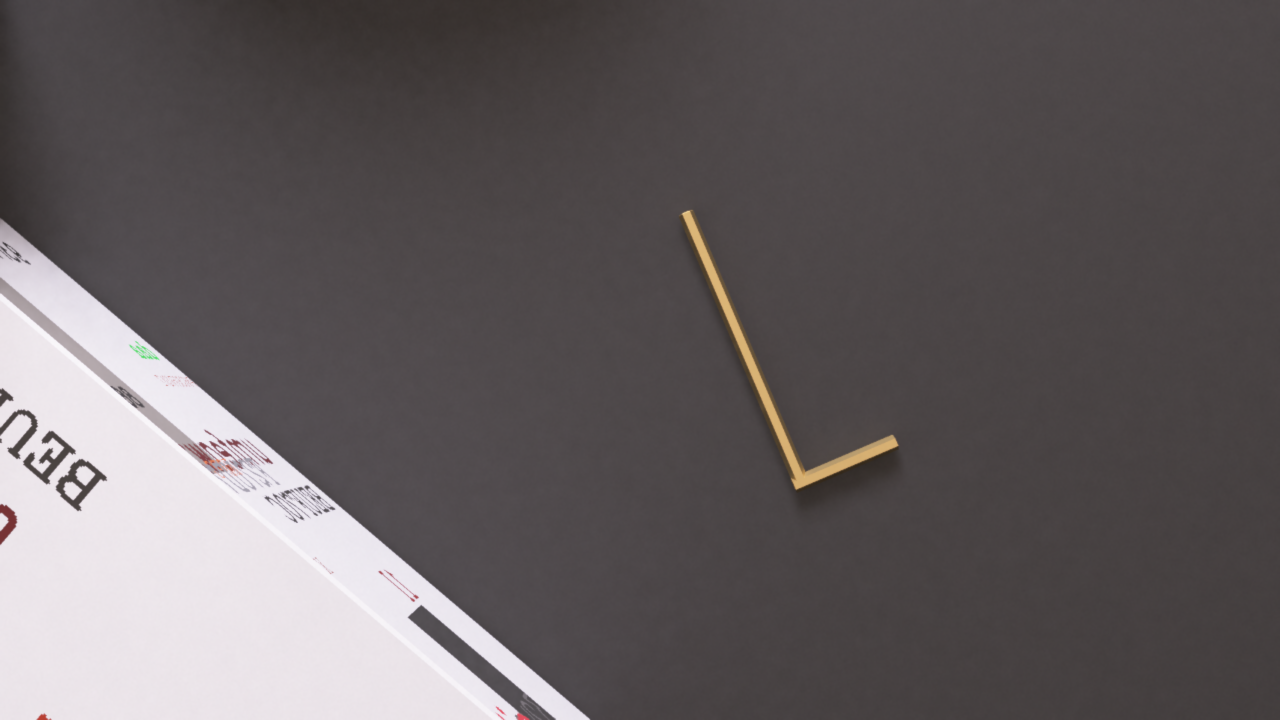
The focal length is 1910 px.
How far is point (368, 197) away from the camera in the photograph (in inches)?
16.89

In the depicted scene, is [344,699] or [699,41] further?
[699,41]

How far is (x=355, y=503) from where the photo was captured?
0.428 m

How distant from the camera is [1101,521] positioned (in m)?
0.427

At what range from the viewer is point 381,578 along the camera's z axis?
0.387 m

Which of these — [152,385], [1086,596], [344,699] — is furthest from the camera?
[1086,596]

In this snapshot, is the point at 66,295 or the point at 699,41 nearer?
the point at 66,295

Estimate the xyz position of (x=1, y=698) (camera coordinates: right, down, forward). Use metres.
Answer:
(-0.117, 0.062, 0.351)

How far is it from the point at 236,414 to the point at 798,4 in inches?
6.15

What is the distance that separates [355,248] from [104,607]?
0.110 meters

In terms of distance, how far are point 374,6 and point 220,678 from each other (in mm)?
160

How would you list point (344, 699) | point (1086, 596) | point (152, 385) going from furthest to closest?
point (1086, 596) > point (152, 385) > point (344, 699)

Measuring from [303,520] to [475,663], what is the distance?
4.5 centimetres

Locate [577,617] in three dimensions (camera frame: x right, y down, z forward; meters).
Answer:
(-0.014, 0.058, 0.427)

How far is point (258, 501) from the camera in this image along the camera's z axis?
1.189 feet

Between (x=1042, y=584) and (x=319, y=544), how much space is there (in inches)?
6.42

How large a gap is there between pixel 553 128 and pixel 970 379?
10.9cm

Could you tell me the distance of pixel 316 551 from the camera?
1.186 feet

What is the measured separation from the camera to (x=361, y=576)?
37.3 cm

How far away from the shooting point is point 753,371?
42.5cm

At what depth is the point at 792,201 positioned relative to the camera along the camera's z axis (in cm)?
42.9

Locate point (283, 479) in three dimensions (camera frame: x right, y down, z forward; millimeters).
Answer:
(-75, 25, 404)
